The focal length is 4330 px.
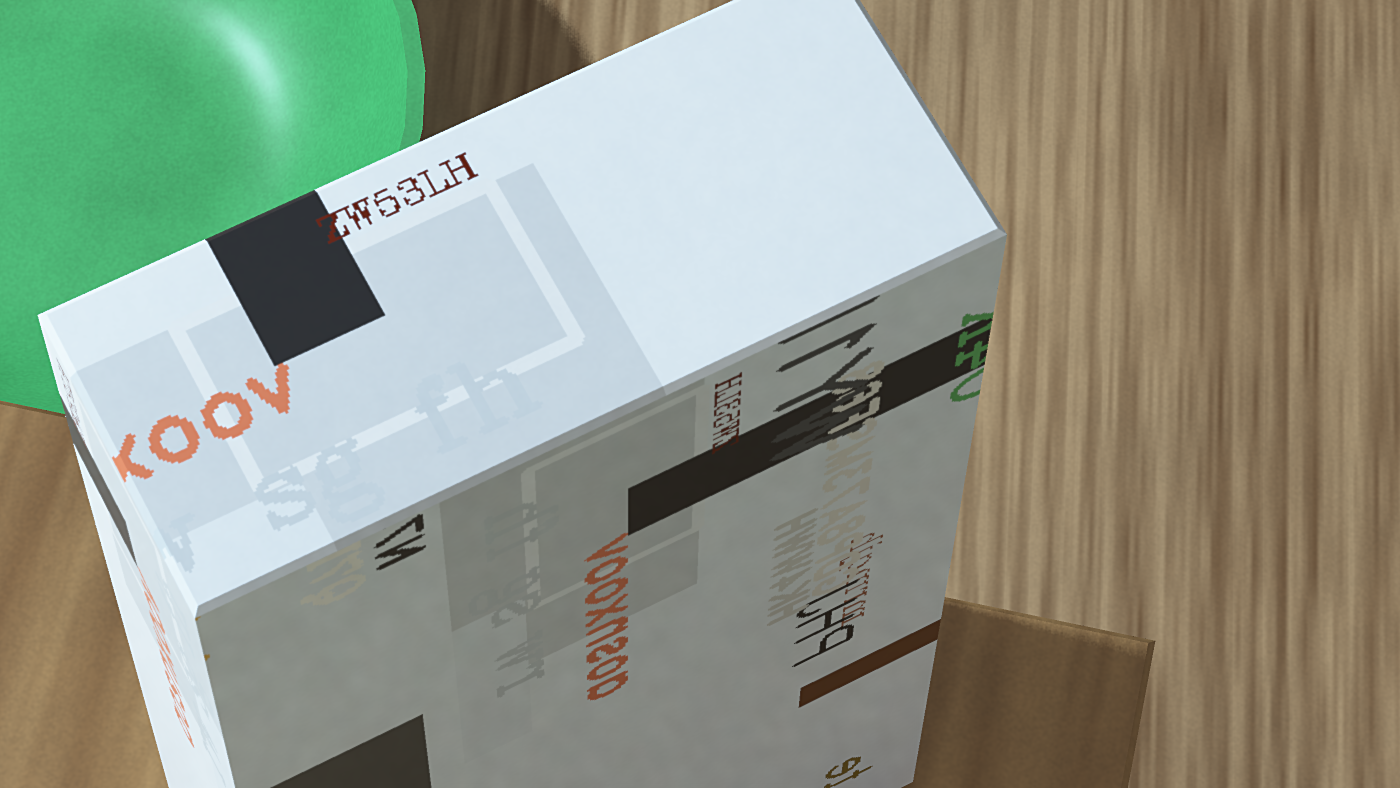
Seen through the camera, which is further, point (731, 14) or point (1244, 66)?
point (1244, 66)

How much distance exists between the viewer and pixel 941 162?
0.469 meters

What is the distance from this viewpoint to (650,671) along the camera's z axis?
0.527m

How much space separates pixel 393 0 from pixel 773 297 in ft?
0.945

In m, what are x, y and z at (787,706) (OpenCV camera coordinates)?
(0.011, 0.041, 0.564)

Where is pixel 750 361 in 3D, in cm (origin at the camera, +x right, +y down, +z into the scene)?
(0.5, -0.3, 46.1)

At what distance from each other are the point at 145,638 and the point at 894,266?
0.363ft

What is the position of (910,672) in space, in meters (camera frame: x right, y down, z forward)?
(0.028, 0.037, 0.577)

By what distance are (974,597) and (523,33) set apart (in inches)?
5.23

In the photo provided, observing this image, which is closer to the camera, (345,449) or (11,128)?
(345,449)

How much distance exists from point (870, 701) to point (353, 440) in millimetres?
143

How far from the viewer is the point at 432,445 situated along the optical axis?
1.489ft

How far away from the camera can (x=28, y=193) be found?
751mm

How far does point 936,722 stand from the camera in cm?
62.5

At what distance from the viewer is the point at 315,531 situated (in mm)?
449

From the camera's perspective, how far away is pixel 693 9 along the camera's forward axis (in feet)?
2.538

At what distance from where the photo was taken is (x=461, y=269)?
463mm

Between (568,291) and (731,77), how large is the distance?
32 millimetres

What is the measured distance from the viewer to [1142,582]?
728 mm

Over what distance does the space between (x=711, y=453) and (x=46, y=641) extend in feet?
0.595

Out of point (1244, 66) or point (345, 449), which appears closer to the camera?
point (345, 449)
